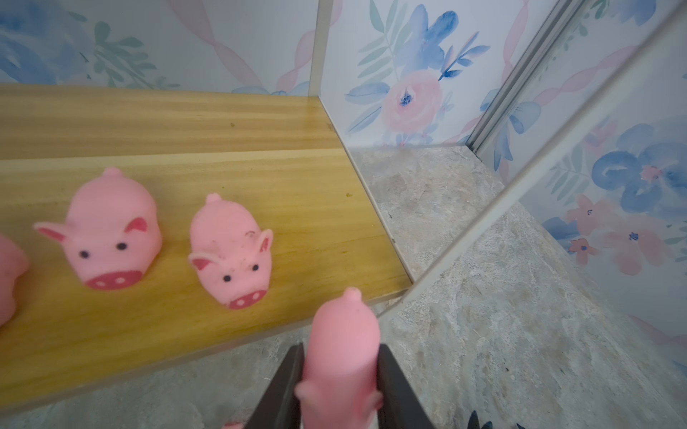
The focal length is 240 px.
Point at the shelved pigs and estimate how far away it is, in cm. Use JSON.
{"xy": [230, 252], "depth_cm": 10.0}
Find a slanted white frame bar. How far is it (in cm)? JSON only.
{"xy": [521, 188], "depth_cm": 7.6}
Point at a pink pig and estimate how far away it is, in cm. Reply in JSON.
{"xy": [344, 326], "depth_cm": 8.4}
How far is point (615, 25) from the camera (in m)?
0.40
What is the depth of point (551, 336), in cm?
32.7
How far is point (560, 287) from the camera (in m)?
0.38
